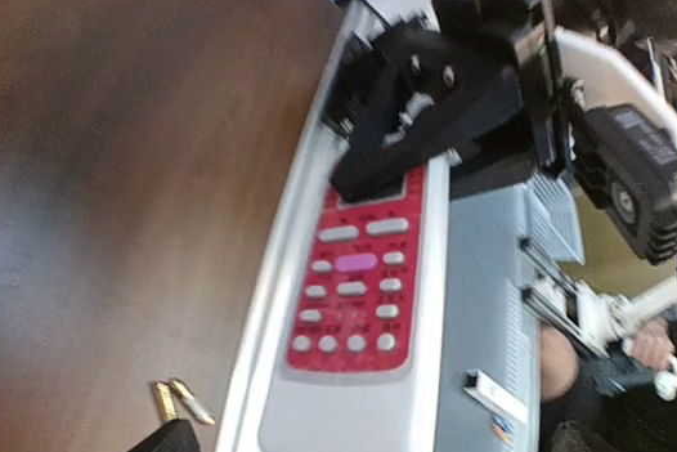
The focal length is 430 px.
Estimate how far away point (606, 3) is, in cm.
16.6
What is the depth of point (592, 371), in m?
0.874
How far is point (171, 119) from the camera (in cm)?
37.0
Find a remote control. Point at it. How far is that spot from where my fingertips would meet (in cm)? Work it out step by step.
Where the fingertips would meet: at (374, 451), depth: about 9.3 cm
Remote control: at (349, 419), depth: about 11.3 cm
Ahead = object depth - fingertip depth = 11.3 - 9.3 = 2.0 cm
Right of the fingertips: about -0.7 cm
Down from the fingertips: about 0.1 cm
Distance = sqrt(ahead^2 + right^2 + down^2) = sqrt(2.0^2 + (-0.7)^2 + 0.1^2) = 2.1 cm
